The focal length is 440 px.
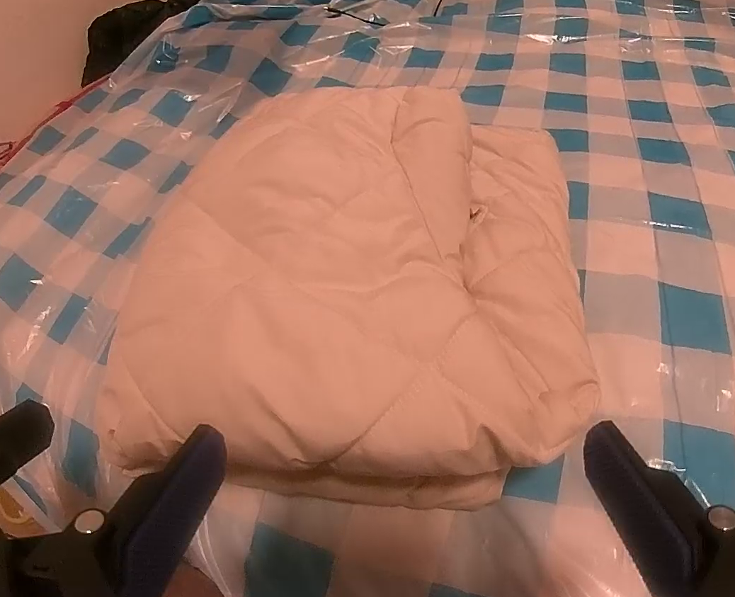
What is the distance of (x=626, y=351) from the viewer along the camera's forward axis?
241 millimetres

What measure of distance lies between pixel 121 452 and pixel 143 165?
0.429 m

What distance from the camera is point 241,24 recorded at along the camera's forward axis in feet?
2.038

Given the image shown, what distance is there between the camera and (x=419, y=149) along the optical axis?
26.2cm

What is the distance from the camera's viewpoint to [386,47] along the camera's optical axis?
0.633m

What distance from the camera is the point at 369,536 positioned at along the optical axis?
21.6cm

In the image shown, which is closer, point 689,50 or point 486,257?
point 486,257

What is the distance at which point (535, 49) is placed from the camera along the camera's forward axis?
56.8 centimetres

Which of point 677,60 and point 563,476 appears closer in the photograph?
point 563,476

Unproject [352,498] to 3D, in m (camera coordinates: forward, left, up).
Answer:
(0.224, 0.010, -0.110)

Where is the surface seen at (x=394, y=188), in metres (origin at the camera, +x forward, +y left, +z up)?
(0.241, -0.014, 0.062)

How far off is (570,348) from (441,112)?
18.1 centimetres

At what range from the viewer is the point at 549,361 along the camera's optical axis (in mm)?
198

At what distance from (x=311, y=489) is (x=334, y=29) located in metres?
0.685

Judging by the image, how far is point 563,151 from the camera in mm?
399

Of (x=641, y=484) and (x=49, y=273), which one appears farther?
(x=49, y=273)

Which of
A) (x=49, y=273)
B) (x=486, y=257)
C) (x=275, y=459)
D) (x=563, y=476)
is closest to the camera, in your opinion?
(x=275, y=459)

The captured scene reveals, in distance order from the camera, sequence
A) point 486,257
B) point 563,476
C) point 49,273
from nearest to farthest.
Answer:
point 563,476 → point 486,257 → point 49,273

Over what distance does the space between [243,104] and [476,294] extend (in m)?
0.515

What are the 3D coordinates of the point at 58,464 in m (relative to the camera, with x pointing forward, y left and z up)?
(0.296, 0.279, -0.144)

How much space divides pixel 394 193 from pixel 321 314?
8.7cm

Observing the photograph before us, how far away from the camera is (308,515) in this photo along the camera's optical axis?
231 mm

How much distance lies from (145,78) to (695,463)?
83.6 cm
